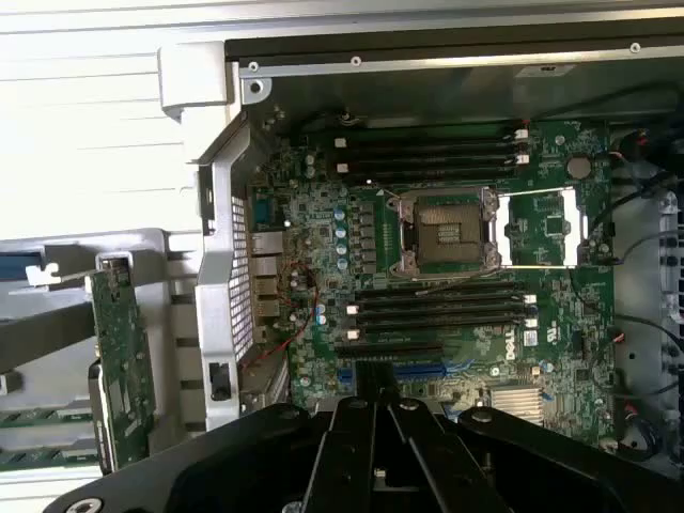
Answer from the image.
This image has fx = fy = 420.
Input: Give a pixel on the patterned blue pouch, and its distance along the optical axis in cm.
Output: Not in the image.
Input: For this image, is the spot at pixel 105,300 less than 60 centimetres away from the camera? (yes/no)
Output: Yes.
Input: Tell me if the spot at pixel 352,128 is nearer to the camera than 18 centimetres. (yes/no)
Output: No.
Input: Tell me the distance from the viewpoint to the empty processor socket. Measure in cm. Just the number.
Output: 35.5
